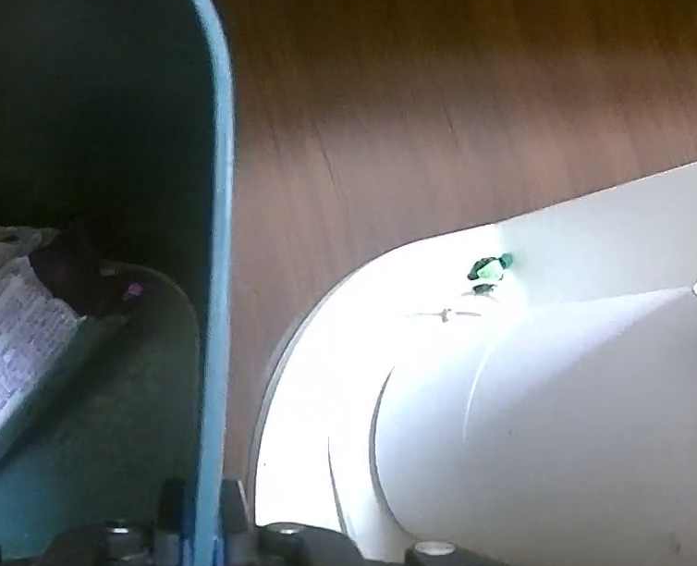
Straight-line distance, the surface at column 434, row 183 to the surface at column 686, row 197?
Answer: That's roughly 9.0 inches.
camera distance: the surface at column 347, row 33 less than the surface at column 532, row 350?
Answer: no
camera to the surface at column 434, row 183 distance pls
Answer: I'd say 22.5 inches.
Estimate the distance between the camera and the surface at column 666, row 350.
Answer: It's 11.0 inches away.
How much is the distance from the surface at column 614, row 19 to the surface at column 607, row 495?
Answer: Roughly 26.6 inches in a straight line.
